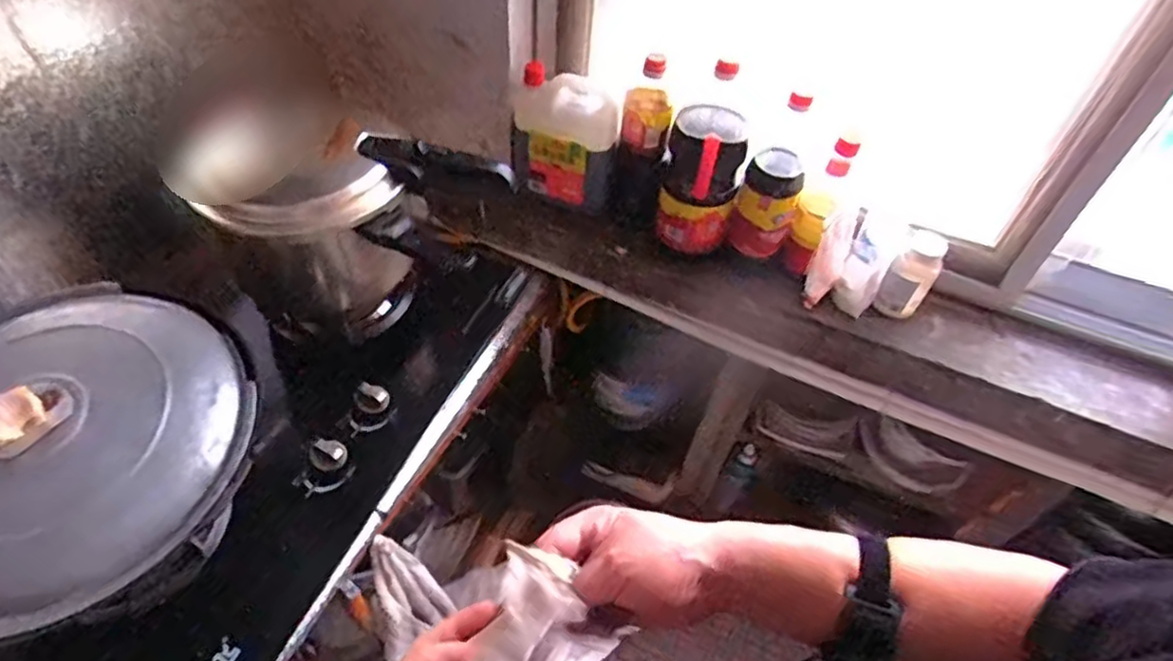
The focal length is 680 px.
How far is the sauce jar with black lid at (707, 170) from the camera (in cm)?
92.6
